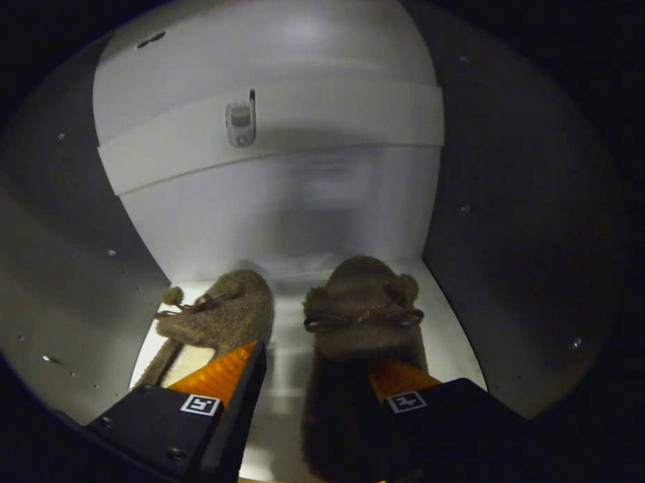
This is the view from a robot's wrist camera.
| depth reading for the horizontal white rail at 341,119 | 15.4 cm |
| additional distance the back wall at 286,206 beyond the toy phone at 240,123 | 5.4 cm |
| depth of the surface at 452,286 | 19.4 cm |
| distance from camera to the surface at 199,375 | 8.1 cm |
